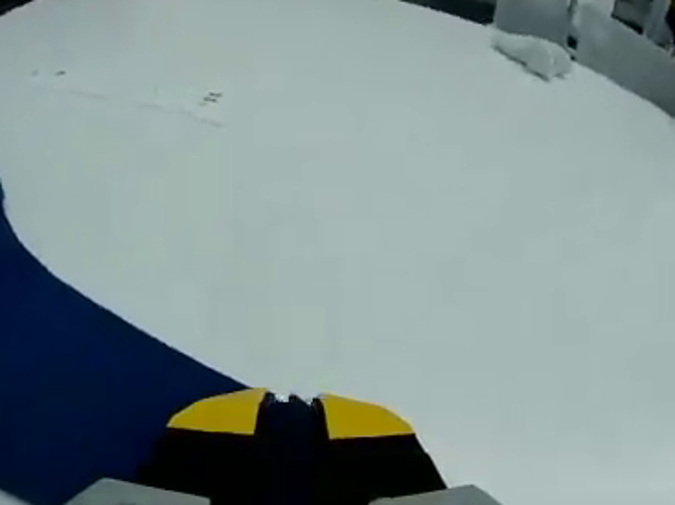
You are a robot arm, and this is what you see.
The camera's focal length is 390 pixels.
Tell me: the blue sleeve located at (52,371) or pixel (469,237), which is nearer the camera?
blue sleeve located at (52,371)
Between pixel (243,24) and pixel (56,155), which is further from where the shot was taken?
pixel (243,24)
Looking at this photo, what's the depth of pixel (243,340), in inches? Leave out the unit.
7.0
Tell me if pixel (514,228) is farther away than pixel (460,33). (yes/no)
no
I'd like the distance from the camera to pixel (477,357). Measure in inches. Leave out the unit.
7.6
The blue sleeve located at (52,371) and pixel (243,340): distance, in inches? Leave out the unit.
3.7
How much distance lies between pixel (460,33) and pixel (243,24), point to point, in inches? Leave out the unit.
15.1
